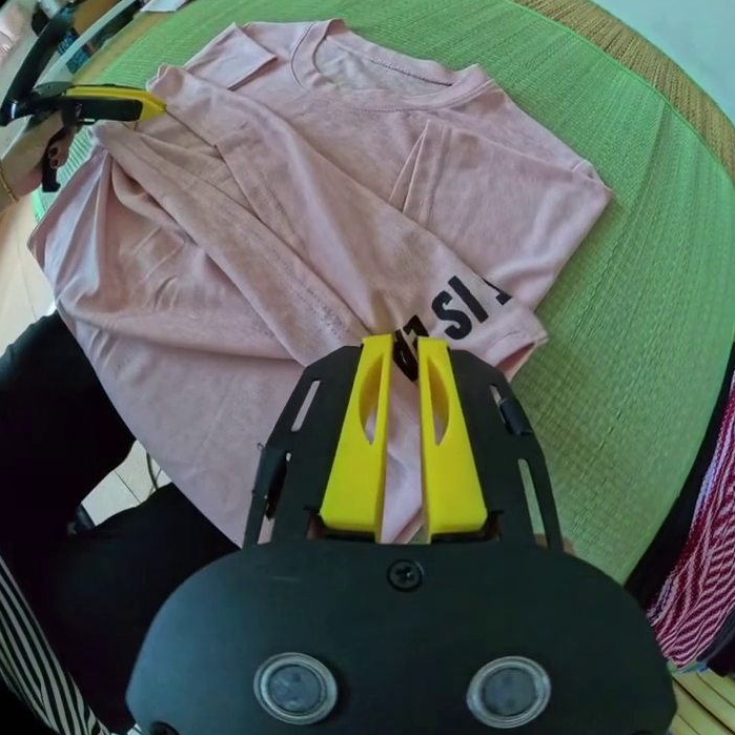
[request] The spot at pixel x=597, y=146 — depth?
[reply] 0.264 m.
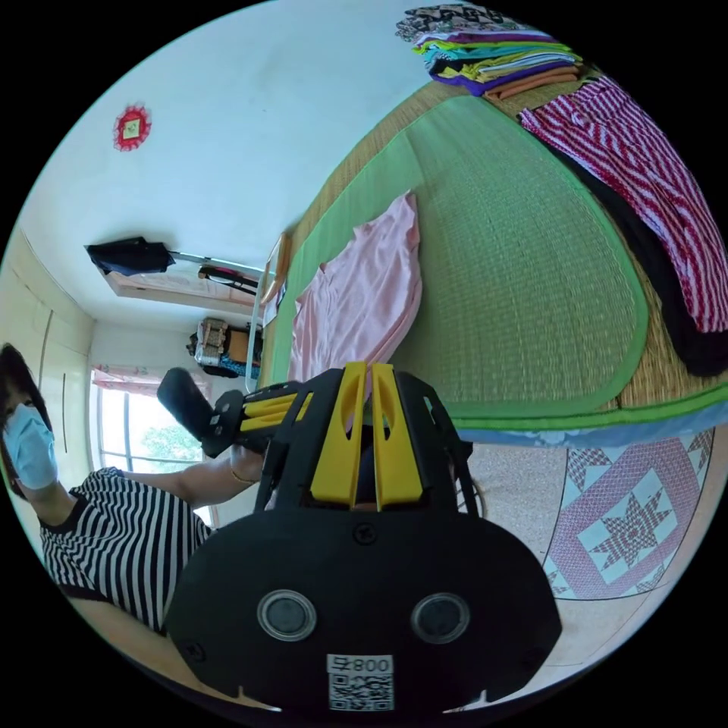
[request] The spot at pixel x=492, y=491 — depth?
[reply] 0.872 m.
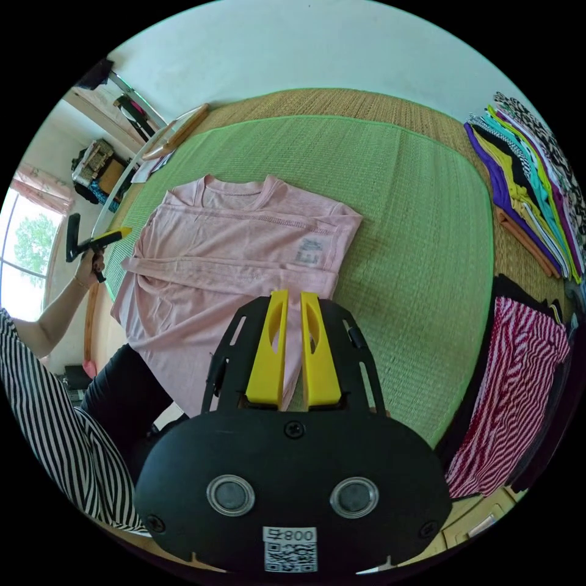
[request] The spot at pixel x=385, y=170 — depth?
[reply] 0.318 m.
